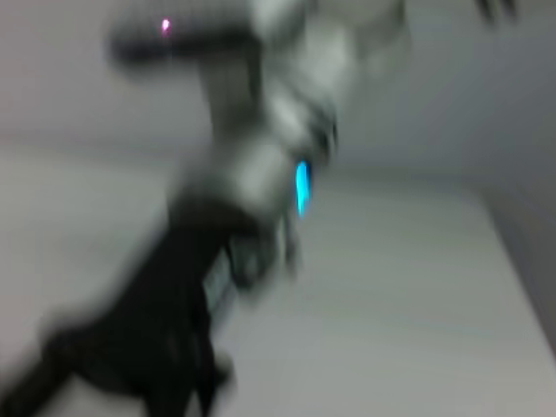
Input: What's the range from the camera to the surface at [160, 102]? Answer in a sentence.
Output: From the viewpoint of this photo, the surface at [160, 102] is 0.81 m away.
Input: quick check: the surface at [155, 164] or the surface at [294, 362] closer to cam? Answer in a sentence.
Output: Between the surface at [155, 164] and the surface at [294, 362], the one more in the foreground is the surface at [294, 362].
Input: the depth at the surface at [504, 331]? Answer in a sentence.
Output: The distance between the lens and the surface at [504, 331] is 0.56 m.
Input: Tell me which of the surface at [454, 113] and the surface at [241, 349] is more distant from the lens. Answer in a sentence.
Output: Between the surface at [454, 113] and the surface at [241, 349], the more distant from the lens is the surface at [454, 113].
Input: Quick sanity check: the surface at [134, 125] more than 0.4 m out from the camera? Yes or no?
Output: Yes.
